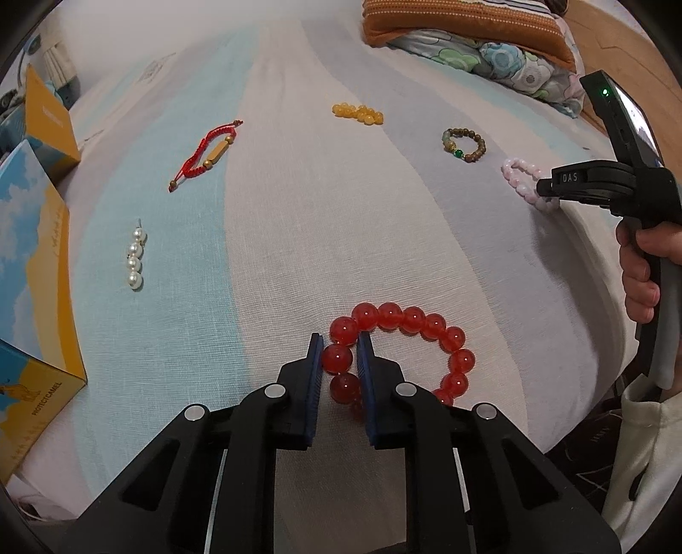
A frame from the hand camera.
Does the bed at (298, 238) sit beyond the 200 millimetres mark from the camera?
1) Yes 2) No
2
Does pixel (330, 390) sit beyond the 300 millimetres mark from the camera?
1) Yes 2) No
2
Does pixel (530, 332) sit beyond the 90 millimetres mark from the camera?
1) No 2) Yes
2
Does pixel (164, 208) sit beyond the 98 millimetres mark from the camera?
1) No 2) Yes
2
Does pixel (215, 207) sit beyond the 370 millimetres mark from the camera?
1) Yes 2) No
2
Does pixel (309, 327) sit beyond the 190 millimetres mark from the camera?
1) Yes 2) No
2
